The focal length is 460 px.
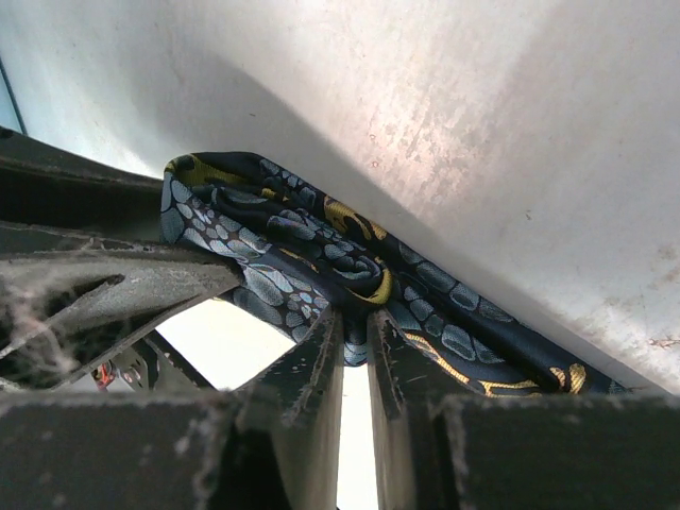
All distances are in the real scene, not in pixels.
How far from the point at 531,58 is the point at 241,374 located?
0.233 m

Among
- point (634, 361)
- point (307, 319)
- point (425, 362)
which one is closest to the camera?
point (425, 362)

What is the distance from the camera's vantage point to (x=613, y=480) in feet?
0.095

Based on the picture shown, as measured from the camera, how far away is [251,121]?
0.159 m

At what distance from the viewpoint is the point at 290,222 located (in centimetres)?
14.7

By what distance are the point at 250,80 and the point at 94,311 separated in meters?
0.089

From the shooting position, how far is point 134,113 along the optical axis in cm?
20.1

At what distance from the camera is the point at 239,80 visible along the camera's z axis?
152 millimetres

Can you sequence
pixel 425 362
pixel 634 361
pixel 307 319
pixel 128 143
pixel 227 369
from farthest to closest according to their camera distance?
pixel 227 369
pixel 128 143
pixel 307 319
pixel 634 361
pixel 425 362

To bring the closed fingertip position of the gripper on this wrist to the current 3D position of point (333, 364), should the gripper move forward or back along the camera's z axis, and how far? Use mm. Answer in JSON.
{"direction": "back", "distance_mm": 43}

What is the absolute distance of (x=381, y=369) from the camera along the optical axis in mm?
92

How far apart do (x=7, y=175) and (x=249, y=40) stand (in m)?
0.087

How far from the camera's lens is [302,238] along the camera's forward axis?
5.76 inches

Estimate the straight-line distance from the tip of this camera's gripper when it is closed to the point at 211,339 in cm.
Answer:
15.2

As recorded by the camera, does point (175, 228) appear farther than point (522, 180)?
Yes

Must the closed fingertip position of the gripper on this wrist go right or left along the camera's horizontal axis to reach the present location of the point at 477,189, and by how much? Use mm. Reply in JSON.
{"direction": "right", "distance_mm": 31}

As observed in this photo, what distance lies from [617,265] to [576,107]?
0.126 ft

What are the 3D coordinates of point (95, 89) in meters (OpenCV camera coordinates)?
(-0.112, -0.076, 0.212)

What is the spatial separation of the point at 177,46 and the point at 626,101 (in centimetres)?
14.3

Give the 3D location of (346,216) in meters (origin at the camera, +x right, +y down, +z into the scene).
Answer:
(0.002, -0.012, 0.148)

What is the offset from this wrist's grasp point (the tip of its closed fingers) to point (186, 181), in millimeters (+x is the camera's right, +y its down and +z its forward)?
(-54, -42, 0)

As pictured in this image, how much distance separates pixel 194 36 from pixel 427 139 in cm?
9.1

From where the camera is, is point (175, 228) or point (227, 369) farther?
point (227, 369)

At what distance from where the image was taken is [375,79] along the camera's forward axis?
4.77 inches

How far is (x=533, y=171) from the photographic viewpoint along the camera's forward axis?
0.107 meters

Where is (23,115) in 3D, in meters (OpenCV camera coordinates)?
(-0.187, -0.083, 0.275)
